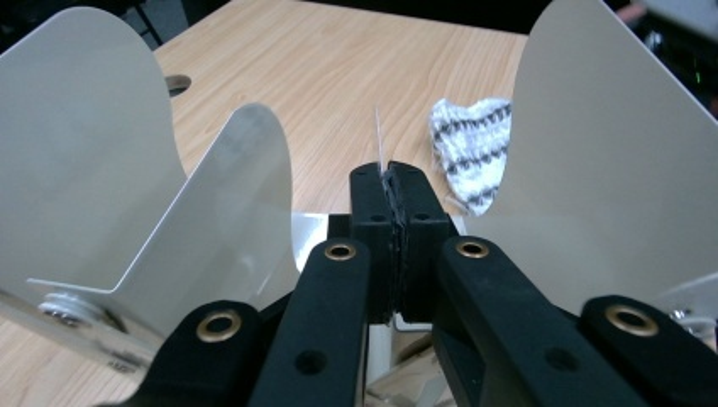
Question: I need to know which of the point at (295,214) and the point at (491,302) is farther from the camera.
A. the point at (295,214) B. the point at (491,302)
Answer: A

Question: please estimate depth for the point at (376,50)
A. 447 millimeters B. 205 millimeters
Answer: A

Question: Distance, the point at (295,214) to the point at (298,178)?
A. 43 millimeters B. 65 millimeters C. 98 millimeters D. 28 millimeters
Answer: A

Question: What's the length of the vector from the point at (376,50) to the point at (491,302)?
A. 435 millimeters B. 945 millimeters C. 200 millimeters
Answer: A

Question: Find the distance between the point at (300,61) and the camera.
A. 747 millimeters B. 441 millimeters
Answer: B

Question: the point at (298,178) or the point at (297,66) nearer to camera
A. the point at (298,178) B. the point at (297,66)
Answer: A

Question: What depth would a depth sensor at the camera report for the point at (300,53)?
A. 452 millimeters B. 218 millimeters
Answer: A

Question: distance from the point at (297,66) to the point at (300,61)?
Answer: 12 millimeters

